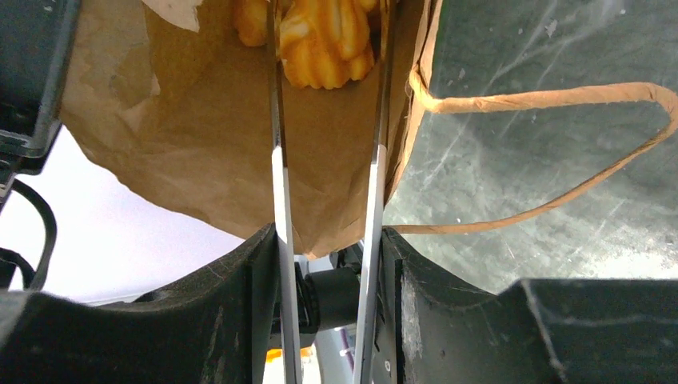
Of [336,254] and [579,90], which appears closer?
[579,90]

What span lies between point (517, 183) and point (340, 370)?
0.379 m

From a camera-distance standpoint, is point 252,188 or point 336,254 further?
point 336,254

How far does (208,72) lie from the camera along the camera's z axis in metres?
0.238

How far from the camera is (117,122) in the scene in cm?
17.3

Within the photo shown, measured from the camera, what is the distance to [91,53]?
5.87 inches

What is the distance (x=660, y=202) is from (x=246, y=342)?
0.539 ft

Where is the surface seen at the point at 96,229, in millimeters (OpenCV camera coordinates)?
(-392, 61, 541)

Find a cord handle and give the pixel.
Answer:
(559, 96)

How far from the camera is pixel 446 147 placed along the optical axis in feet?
0.847

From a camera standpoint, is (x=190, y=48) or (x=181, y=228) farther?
(x=181, y=228)

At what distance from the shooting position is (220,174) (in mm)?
197

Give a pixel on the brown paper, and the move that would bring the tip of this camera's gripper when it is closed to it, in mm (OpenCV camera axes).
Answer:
(208, 144), offset (-76, -46, 58)

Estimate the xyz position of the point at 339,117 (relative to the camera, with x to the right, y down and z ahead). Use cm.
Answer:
(-0.4, -5.0, 23.9)

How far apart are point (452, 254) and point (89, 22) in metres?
0.249

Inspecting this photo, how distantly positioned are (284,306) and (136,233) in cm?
54.7

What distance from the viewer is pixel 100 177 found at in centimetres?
50.4

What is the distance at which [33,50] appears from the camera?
129 millimetres

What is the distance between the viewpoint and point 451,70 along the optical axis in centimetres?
24.8
